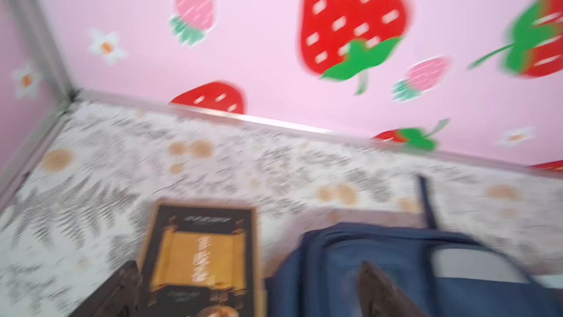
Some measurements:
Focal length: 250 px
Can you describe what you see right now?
I see a black and orange rectangular item and a dark blue fabric item, possibly a bag or pouch, on a patterned white surface, with a pink decorated panel behind them.
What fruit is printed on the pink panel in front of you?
Strawberries
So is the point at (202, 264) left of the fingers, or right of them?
Left.
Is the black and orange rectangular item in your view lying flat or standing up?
Lying flat
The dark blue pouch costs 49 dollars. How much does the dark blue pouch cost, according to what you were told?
It costs 49 dollars.
